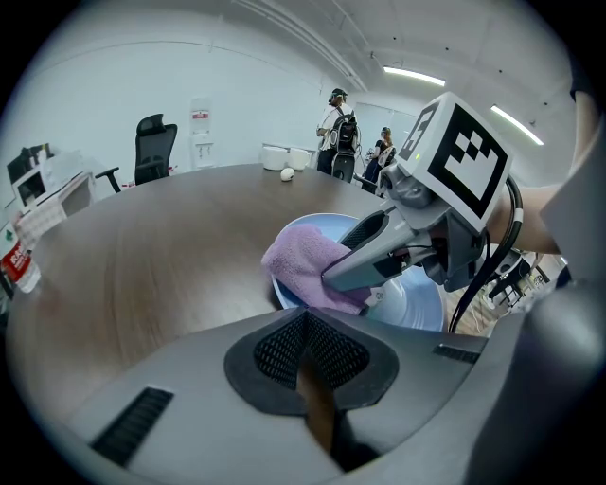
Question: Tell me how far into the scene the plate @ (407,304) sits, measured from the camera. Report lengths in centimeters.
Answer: approximately 16.8 cm

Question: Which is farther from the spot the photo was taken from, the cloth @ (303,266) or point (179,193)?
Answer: point (179,193)

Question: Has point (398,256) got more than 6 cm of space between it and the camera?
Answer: yes

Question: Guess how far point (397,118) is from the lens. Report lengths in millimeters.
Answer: approximately 3177 mm

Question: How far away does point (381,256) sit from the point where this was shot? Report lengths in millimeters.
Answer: approximately 101 mm

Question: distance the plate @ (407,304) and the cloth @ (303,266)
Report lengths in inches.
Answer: approximately 6.5 in

